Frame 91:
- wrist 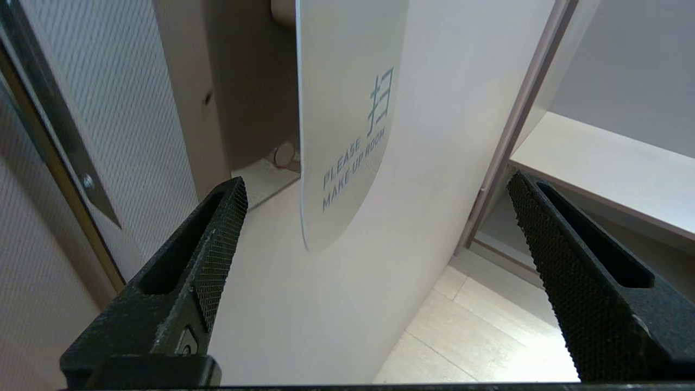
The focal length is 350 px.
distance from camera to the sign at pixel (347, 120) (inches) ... 5.3
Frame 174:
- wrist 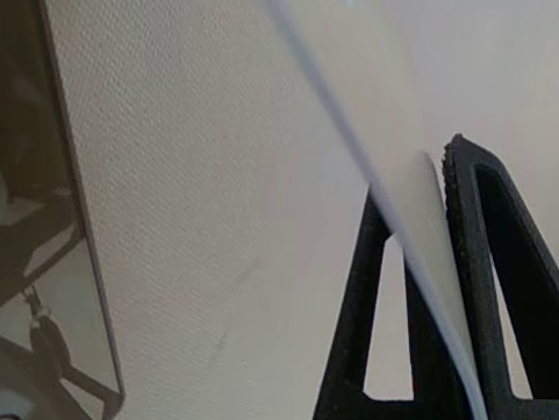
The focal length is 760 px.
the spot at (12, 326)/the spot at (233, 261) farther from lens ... spot at (233, 261)
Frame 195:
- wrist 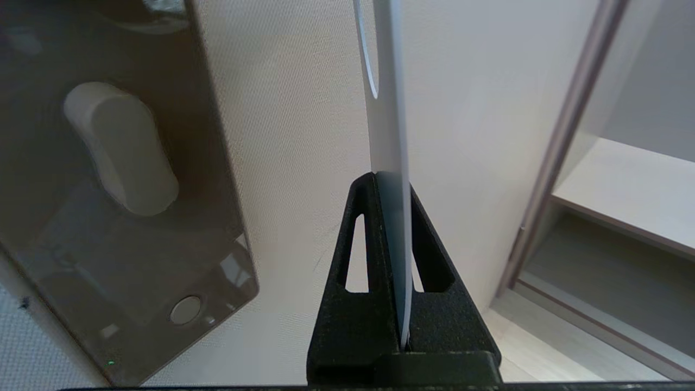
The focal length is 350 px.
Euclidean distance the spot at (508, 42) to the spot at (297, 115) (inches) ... 12.8
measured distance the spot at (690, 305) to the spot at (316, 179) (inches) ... 54.2
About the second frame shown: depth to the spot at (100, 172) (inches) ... 8.1
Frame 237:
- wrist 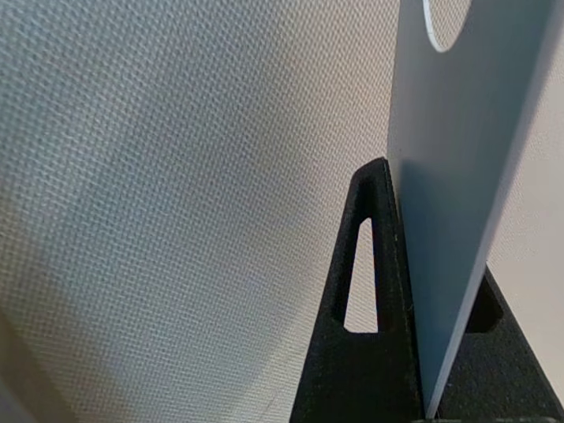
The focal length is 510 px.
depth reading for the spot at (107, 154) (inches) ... 5.7
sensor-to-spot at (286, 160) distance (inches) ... 7.1
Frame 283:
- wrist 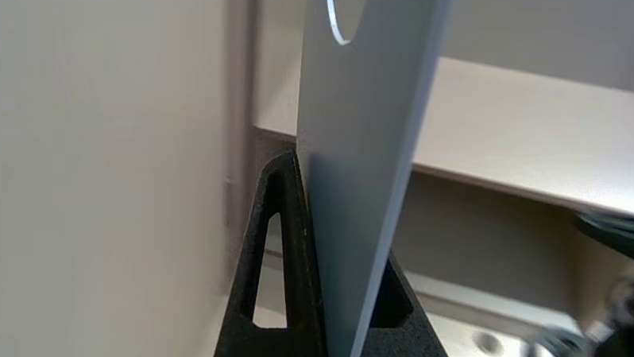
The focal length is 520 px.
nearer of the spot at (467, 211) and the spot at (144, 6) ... spot at (144, 6)
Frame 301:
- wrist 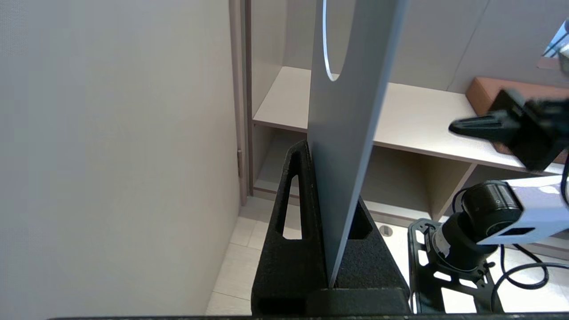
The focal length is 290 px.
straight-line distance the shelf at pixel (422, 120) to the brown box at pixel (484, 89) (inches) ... 11.6
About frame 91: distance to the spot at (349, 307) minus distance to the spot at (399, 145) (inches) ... 4.0
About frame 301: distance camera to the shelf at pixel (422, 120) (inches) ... 43.0
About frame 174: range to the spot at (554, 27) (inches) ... 21.4
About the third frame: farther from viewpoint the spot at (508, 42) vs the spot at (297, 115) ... spot at (508, 42)
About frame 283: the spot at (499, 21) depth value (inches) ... 50.9
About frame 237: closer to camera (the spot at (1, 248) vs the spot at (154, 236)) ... spot at (1, 248)
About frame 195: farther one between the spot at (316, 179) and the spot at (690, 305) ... spot at (690, 305)
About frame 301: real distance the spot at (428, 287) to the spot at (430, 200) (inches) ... 33.2
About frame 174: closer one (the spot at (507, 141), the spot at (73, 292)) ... spot at (73, 292)
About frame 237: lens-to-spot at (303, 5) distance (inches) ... 6.1
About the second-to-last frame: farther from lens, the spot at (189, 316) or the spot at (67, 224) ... spot at (189, 316)
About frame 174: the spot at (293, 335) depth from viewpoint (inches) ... 13.2
